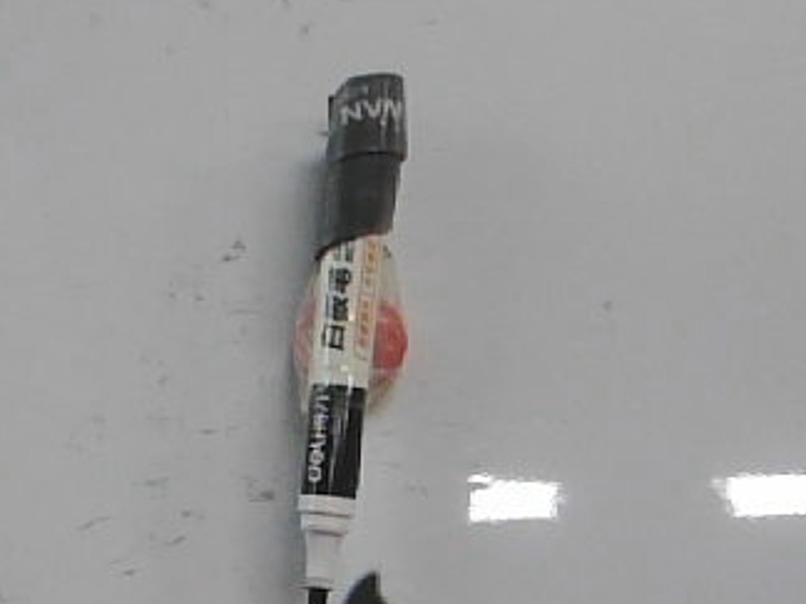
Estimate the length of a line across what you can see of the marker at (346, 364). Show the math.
Real size ≈ 13.3 cm
Edge pixels: (326, 603), (372, 76)
Size in the image = sqrt((372 - 326)^2 + (603 - 76)^2) = 529 px
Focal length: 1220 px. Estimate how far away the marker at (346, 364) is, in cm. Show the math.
Distance from the camera = focal length * real size / size in the image = 1220 * 13.3 / 529 = 30.7 cm
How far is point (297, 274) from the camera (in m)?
0.334
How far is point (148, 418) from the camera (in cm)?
33.2
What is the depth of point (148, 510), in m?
0.329
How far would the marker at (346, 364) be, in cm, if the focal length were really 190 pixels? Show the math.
Distance from the camera = focal length * real size / size in the image = 190 * 13.3 / 529 = 4.8 cm
